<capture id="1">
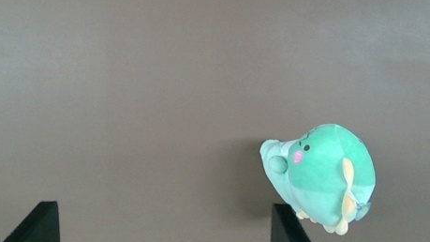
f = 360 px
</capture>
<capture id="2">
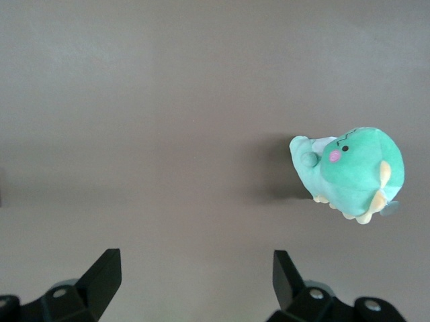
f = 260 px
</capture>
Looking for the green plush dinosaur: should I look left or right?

right

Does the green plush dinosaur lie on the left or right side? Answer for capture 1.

right

